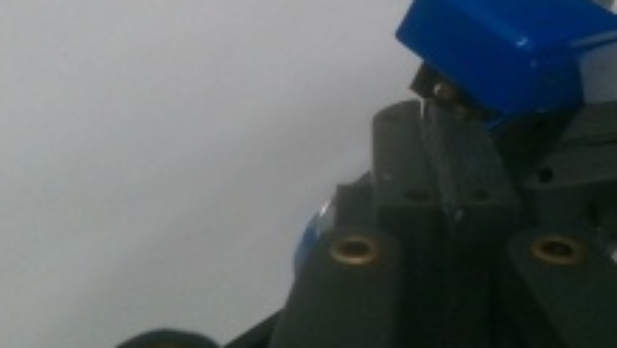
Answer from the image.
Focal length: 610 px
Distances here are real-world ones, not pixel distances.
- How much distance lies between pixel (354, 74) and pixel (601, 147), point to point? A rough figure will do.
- Around 4 in
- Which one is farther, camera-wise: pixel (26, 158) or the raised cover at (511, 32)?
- Pixel (26, 158)
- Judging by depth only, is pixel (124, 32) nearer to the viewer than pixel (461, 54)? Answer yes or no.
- No
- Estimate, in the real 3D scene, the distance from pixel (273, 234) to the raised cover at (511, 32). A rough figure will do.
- Around 4 in
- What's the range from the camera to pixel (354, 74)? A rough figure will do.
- Around 8 in
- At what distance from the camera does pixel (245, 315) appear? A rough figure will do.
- Around 6 in
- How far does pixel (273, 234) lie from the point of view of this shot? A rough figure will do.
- Around 7 in
